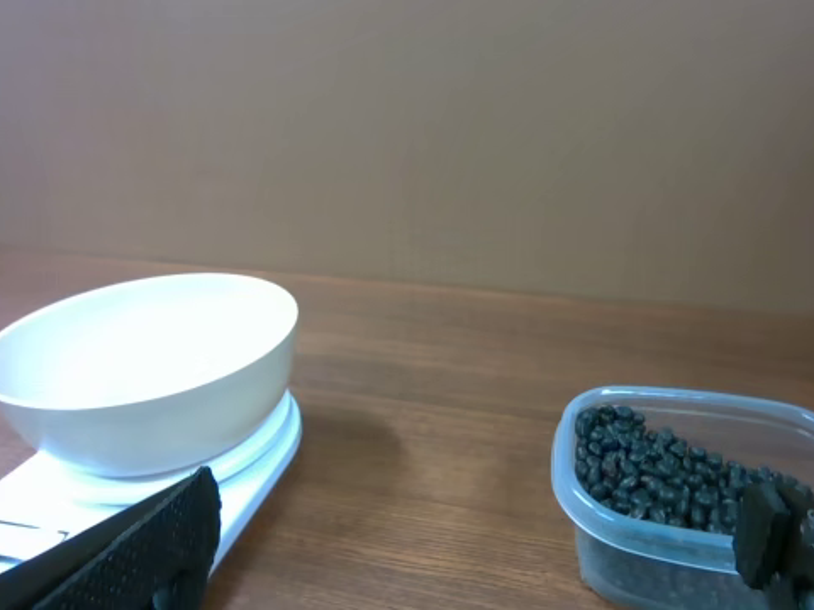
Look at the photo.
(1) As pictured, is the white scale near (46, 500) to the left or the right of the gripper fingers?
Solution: Left
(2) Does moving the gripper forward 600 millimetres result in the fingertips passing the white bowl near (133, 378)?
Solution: Yes
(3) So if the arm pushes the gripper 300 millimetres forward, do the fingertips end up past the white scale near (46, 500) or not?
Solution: Yes
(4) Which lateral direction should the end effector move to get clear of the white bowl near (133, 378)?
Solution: Right
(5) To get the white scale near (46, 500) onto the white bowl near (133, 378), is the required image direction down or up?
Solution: Up
